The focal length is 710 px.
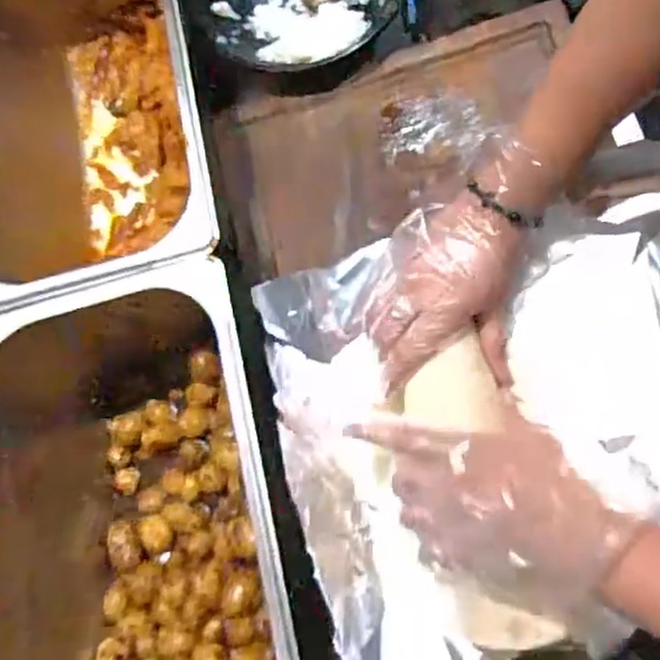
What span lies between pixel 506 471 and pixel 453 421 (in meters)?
0.10

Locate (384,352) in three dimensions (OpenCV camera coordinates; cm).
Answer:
(3.8, 1.4, 48.1)

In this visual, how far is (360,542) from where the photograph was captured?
504mm

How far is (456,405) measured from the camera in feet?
1.67

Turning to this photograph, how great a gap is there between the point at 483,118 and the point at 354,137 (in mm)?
104

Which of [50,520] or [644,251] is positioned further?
[50,520]

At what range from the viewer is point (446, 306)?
45.5cm

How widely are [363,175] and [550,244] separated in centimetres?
15.5

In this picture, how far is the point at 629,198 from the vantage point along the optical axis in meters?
0.47

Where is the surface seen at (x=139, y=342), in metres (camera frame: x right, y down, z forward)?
(-0.143, 0.006, 0.581)

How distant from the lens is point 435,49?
54.7 centimetres

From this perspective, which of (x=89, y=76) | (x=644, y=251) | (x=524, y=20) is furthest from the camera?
(x=89, y=76)

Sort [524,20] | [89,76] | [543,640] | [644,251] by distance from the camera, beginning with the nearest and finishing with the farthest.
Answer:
[543,640] → [644,251] → [524,20] → [89,76]

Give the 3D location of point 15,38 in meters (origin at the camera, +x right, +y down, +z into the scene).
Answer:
(-0.262, -0.247, 0.616)

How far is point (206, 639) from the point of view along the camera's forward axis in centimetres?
53.3

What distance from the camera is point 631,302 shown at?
18.73 inches

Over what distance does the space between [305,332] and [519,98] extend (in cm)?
24.6

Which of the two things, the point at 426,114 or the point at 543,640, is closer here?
the point at 543,640

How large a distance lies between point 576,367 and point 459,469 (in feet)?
0.42

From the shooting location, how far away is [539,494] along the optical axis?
391 millimetres

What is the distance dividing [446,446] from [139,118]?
409mm

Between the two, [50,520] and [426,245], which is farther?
[50,520]

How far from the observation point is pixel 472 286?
45.5cm
